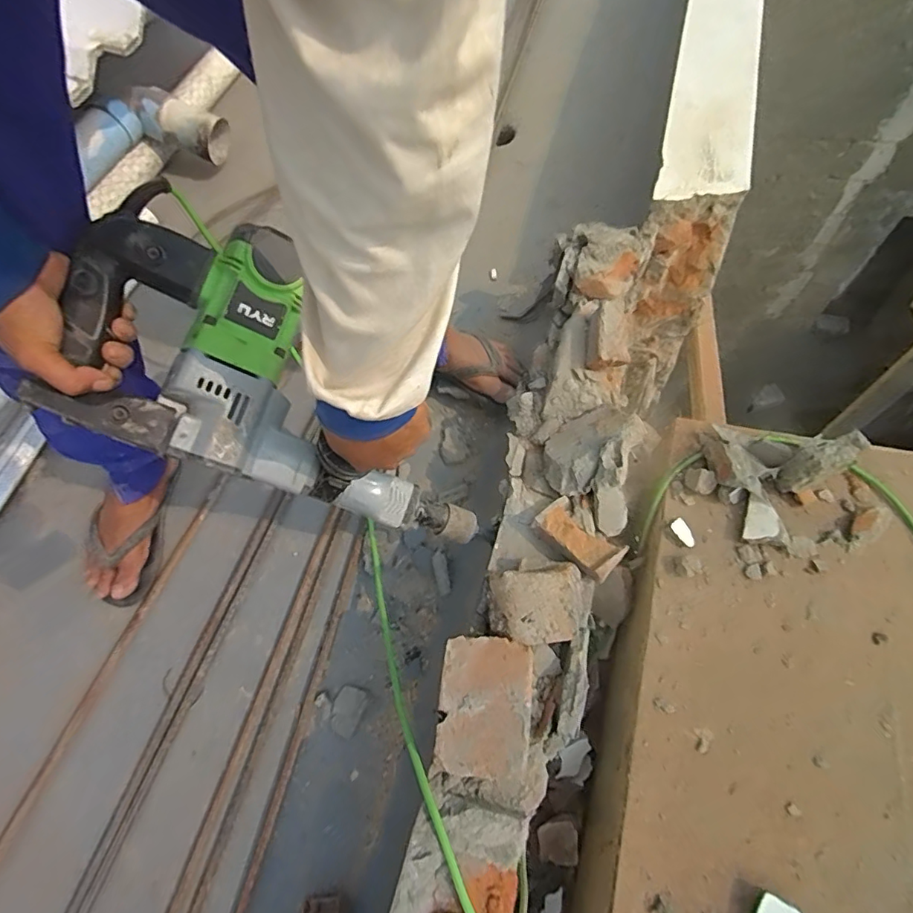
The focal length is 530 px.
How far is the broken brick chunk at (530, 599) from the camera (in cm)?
55.0
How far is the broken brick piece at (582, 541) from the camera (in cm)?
59.7
